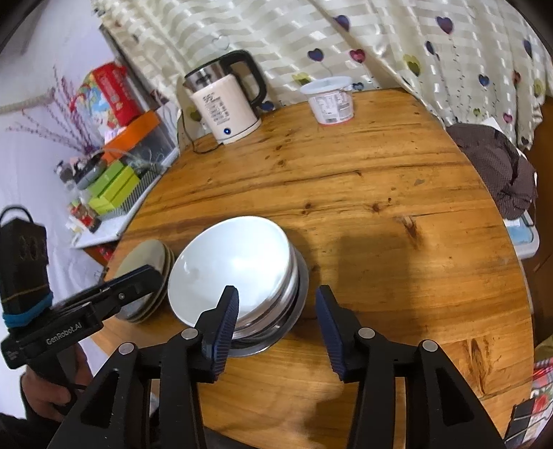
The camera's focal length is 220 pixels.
(1) Is the spot at (285, 162) less than 200 mm from the camera? Yes or no?
Solution: no
(2) What's the depth to the spot at (307, 185)? I need it in millimetres. Leave out the unit.
Solution: 325
(3) Can you tell how far the spot at (396, 252) is from the camera? I need it in millimetres. Leave out the unit.
Solution: 201
(4) Not the pixel distance, the real one: how far is the spot at (285, 162) from the spot at (314, 207)? I need it in millimetres. Leave out the unit.
Solution: 143
(5) camera to the spot at (314, 207) distance pls
I need it in millimetres. Leave out the unit.
Solution: 290
(6) The spot at (241, 101) is how far from the camera? I need it in millimetres. Leave out the unit.
Solution: 520
